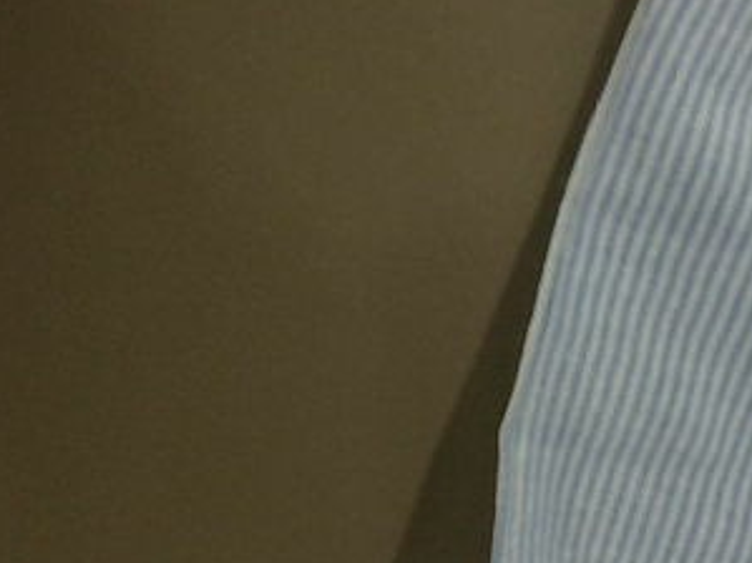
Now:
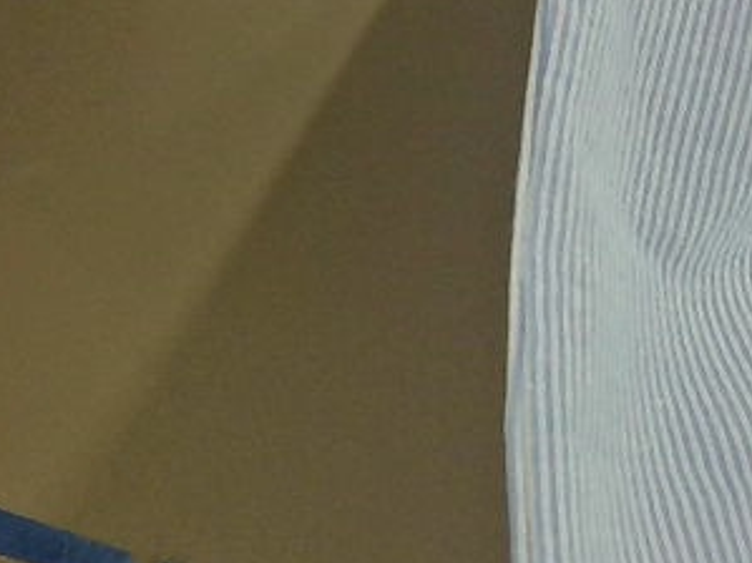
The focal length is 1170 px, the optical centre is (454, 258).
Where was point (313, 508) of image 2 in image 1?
out of view
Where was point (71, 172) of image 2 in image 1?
out of view
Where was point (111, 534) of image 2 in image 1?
out of view
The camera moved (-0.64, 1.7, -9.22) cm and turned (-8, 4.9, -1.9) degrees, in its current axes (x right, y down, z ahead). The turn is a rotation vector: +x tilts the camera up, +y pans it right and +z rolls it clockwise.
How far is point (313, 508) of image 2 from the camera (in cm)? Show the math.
Match in image 1: out of view, so can't triangulate
Depth ≈ 27.3 cm
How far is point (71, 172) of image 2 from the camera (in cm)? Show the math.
Match in image 1: out of view, so can't triangulate
Depth ≈ 24.6 cm
